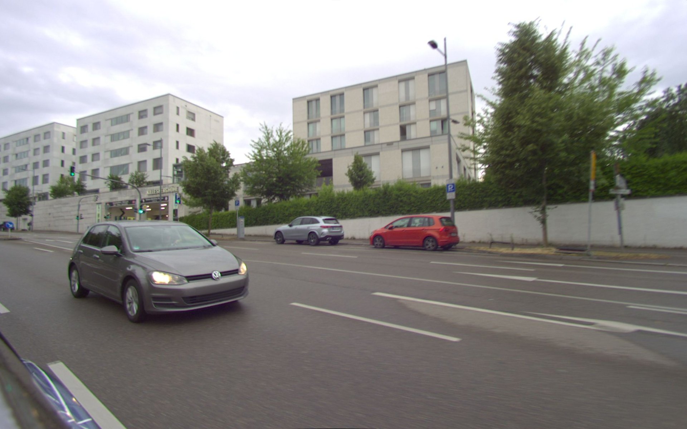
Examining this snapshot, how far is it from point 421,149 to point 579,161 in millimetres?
23147

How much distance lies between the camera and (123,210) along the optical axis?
58.1m

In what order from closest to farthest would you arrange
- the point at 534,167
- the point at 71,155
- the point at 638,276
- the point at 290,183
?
1. the point at 638,276
2. the point at 534,167
3. the point at 290,183
4. the point at 71,155

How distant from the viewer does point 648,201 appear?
15.9m

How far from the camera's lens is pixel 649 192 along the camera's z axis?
1605cm

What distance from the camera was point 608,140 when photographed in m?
13.7

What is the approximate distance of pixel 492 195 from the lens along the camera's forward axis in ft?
66.6

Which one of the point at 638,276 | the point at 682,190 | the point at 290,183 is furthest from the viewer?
the point at 290,183

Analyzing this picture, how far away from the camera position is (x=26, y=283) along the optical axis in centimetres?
831

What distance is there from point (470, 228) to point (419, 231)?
263 inches

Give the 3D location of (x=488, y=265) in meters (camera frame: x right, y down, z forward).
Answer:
(4.51, 1.52, 10.68)

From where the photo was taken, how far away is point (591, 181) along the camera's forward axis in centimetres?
1221

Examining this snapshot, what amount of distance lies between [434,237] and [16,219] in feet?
227

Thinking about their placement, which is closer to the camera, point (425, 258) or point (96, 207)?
point (425, 258)

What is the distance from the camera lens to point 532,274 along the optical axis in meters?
8.68

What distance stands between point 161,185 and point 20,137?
48.0 m

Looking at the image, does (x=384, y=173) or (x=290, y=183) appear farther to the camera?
(x=384, y=173)

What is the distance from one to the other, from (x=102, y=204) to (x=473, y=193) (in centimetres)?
5888

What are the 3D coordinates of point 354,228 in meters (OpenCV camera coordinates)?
(1.18, 1.09, 26.27)

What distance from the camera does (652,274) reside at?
28.5 ft

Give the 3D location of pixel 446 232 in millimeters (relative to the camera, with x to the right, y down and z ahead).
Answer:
(4560, 801, 15050)

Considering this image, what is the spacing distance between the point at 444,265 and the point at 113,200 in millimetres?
59957

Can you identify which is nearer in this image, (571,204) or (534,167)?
(534,167)
